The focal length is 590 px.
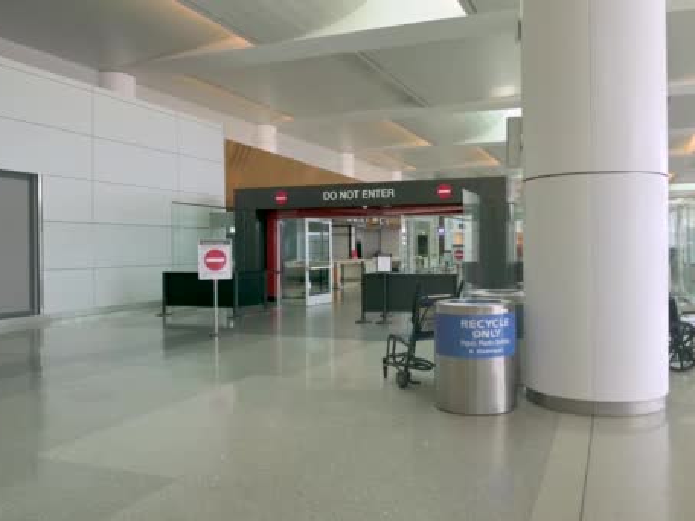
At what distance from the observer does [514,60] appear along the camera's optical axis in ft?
41.2

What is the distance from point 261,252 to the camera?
12.7 meters

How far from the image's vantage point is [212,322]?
10.7 m

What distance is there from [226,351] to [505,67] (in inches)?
364

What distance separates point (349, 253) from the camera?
26770mm

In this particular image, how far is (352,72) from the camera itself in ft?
45.4

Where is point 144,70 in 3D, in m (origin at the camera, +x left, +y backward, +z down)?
(4.20, -12.63, -3.93)

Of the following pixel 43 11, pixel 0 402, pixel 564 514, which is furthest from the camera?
pixel 43 11

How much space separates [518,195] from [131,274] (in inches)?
311

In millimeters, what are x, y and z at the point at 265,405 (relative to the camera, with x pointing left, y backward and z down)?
(636, -4721, 1146)

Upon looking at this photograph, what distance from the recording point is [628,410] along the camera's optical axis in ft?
13.6

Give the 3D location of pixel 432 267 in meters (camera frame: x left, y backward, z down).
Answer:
(-1.97, -13.62, 0.16)

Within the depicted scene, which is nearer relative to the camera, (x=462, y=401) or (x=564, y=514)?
(x=564, y=514)

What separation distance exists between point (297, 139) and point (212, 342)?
13.3 m

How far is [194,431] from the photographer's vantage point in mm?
4105

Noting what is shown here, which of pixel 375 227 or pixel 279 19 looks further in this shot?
pixel 375 227

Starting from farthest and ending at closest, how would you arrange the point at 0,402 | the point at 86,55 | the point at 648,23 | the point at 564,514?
the point at 86,55
the point at 0,402
the point at 648,23
the point at 564,514

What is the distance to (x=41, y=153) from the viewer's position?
10.5 m

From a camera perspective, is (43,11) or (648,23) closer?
(648,23)

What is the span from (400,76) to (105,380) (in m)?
10.2

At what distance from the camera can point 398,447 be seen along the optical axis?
3.65 metres

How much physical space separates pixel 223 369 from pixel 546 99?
4.09 meters

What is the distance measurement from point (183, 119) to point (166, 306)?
4266 millimetres
